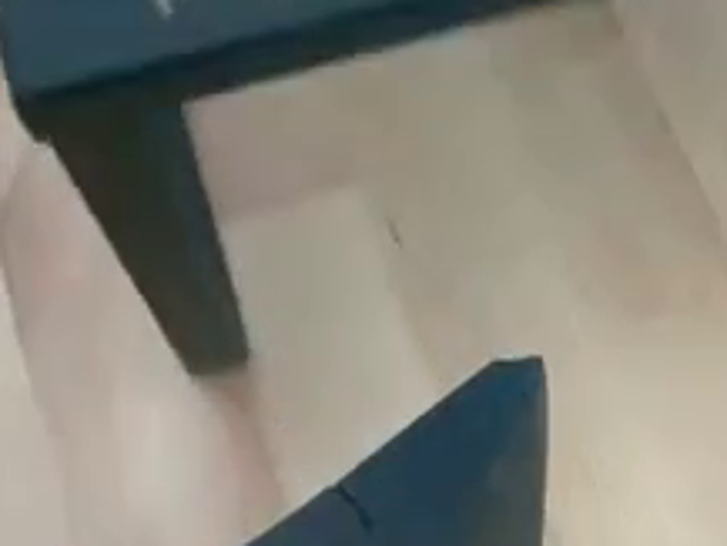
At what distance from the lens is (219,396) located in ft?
0.952

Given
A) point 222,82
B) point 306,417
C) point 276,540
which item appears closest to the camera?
point 276,540

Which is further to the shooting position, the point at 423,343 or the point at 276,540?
the point at 423,343

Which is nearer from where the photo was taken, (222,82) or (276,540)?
(276,540)

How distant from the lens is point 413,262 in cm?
29.8

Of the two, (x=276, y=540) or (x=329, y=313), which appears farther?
(x=329, y=313)

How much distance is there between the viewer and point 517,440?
84mm

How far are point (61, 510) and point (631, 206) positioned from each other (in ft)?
0.534

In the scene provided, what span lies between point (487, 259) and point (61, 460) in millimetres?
115

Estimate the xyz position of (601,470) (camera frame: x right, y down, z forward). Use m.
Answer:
(0.060, 0.050, 0.273)

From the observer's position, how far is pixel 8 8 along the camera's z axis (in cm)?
17.4

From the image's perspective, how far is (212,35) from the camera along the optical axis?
6.72 inches

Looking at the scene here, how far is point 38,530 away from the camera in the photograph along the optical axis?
28.2 centimetres

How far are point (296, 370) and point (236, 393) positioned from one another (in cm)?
1.6

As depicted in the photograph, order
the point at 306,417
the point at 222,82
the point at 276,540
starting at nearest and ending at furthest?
the point at 276,540, the point at 222,82, the point at 306,417

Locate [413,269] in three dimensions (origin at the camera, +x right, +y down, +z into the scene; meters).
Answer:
(0.015, -0.001, 0.298)

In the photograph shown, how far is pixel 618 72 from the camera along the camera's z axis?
0.316 meters

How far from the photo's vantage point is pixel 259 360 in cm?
29.3

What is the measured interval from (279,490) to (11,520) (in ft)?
0.202

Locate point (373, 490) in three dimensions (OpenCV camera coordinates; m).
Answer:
(0.001, 0.014, 0.075)

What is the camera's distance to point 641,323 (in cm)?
28.6

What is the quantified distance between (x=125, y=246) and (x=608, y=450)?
12.9 cm
